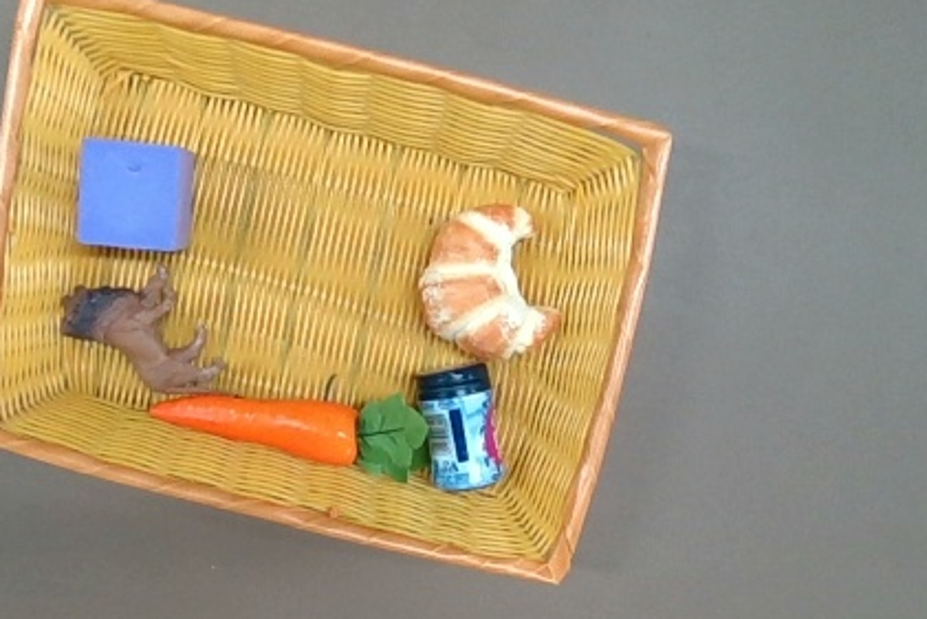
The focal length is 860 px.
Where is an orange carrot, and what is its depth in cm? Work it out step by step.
Location: (315, 430)
Opposite edges: (165, 422), (356, 434)
Apparent size = √((356 − 165)² + (434 − 422)²) = 191 px
Physical size ≈ 13.3 cm
Distance from the camera = focal length × physical size / apparent size = 860 × 13.3 / 191 = 59.9 cm
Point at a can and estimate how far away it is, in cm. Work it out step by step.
Location: (452, 397)
Opposite edges: (450, 370), (472, 489)
Apparent size = √((472 − 450)² + (489 − 370)²) = 121 px
Physical size ≈ 7.7 cm
Distance from the camera = focal length × physical size / apparent size = 860 × 7.7 / 121 = 54.7 cm
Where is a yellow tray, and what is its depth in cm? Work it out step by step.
Location: (335, 153)
Opposite edges: (244, 512), (355, 49)
Apparent size = √((355 − 244)² + (512 − 49)²) = 476 px
Physical size ≈ 28.4 cm
Distance from the camera = focal length × physical size / apparent size = 860 × 28.4 / 476 = 51.3 cm
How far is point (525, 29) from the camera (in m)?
0.547
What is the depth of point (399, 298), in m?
0.571
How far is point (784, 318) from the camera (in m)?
0.567
